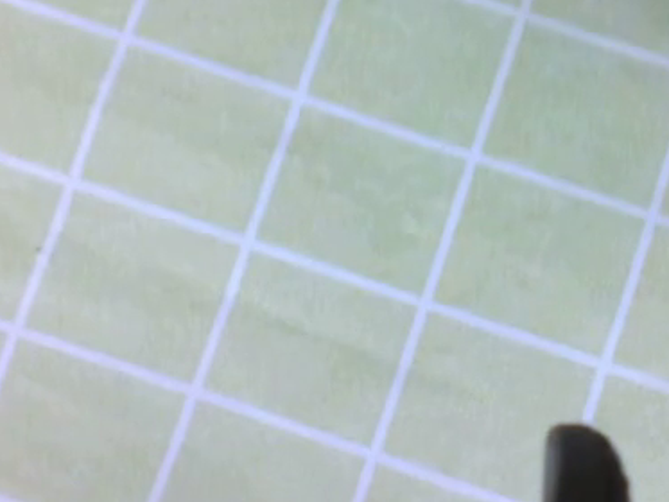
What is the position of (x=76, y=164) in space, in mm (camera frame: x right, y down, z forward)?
(-67, -23, 290)

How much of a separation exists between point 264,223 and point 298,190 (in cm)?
1.2

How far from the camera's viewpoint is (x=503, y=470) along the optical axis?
27.6 cm

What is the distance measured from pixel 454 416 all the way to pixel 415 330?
0.024 metres

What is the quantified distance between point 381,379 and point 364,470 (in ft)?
0.077

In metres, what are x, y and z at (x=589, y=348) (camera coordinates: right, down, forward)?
(0.065, 0.025, 0.276)

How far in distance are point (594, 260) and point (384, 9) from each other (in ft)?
0.283

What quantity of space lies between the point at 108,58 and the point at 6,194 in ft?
0.145

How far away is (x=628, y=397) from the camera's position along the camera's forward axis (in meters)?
0.274

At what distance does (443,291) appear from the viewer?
0.280 metres

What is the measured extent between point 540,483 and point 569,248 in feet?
0.197

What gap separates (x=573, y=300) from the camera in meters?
0.277

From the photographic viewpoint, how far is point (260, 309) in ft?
0.931

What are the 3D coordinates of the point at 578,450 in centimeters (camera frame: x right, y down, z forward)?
(2.4, 2.0, 10.6)

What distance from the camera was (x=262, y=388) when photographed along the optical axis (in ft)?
0.928

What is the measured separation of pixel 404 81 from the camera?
0.284m

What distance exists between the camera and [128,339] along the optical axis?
286mm

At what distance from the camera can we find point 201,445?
0.283 metres
